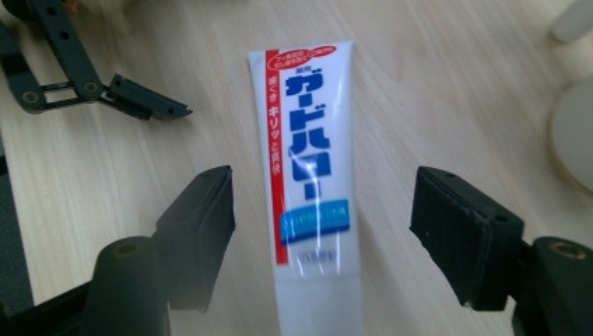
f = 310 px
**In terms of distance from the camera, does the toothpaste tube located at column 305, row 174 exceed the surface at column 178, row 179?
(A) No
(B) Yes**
A

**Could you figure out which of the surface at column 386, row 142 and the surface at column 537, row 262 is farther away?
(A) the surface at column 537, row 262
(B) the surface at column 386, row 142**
B

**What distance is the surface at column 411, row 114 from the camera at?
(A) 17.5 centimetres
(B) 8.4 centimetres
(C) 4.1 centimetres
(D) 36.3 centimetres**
A

